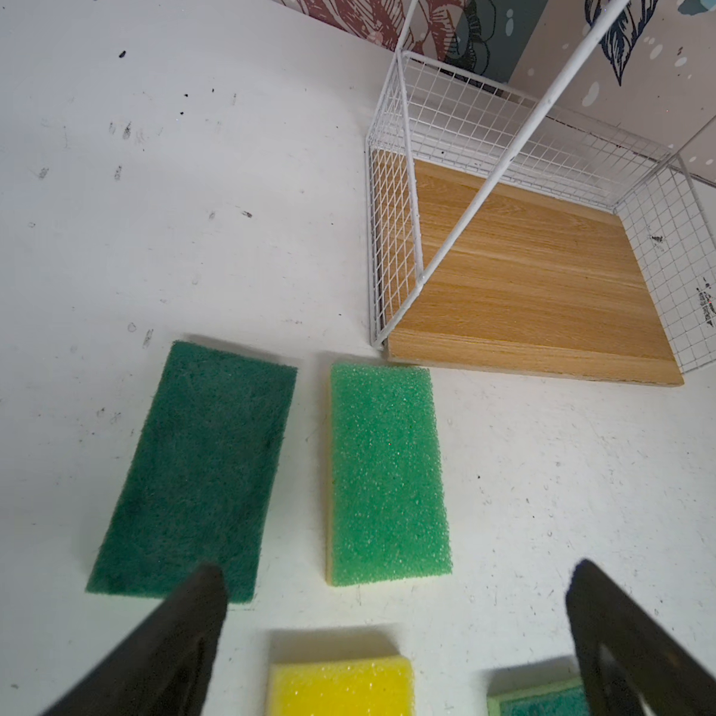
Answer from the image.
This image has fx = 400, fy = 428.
Question: If this photo were cropped to just its left half, would most of the dark green sponge at <202, 471> survive the crop?
Options: no | yes
Answer: yes

Question: Imagine looking back at the camera from the far side of the scene. Would the dark green sponge at <202, 471> be on your left or right compared to the light green sponge at <383, 471>?
Options: right | left
Answer: right

